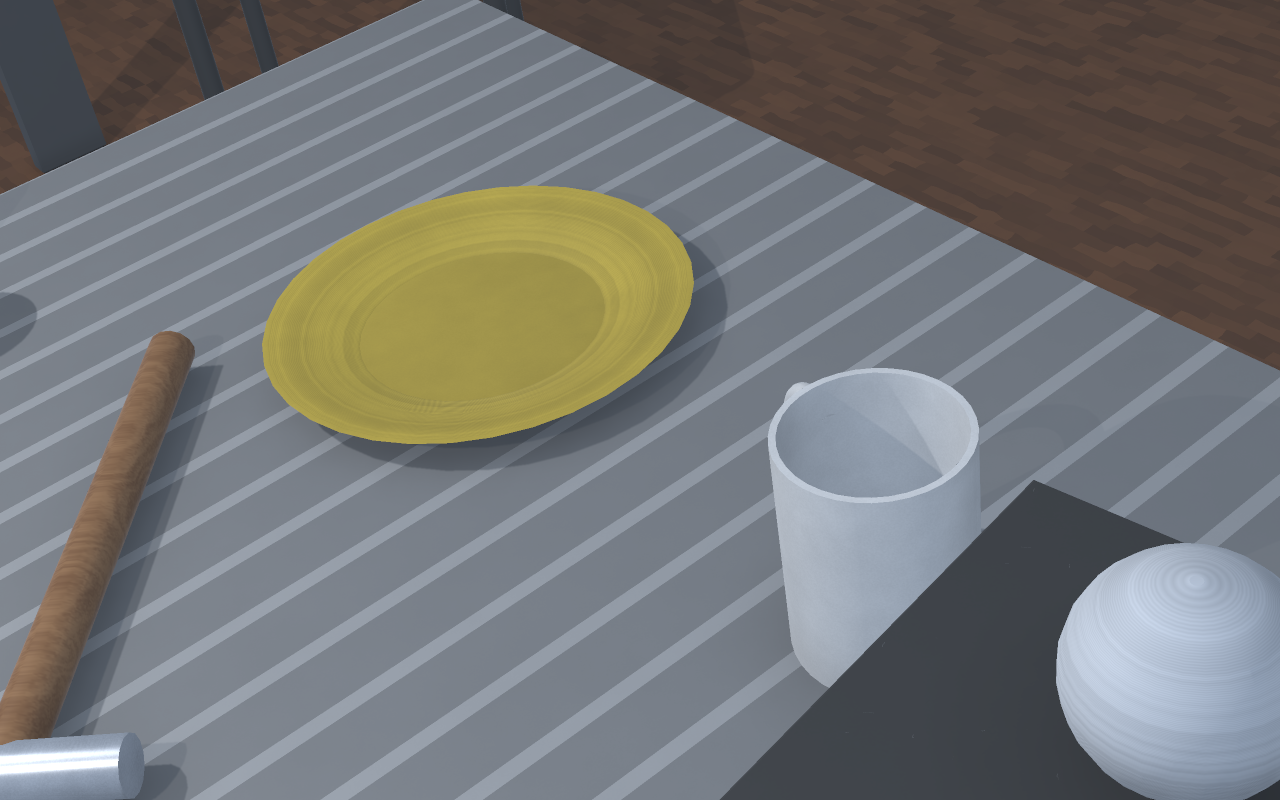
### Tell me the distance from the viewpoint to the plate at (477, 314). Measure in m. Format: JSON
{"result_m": 0.953}

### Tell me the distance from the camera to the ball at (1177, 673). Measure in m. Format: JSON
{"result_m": 0.357}

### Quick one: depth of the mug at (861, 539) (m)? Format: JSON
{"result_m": 0.652}

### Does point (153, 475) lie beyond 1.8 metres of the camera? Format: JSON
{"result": false}

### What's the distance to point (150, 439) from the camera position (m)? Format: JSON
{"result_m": 0.880}

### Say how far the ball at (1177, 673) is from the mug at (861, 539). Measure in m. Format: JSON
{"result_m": 0.296}

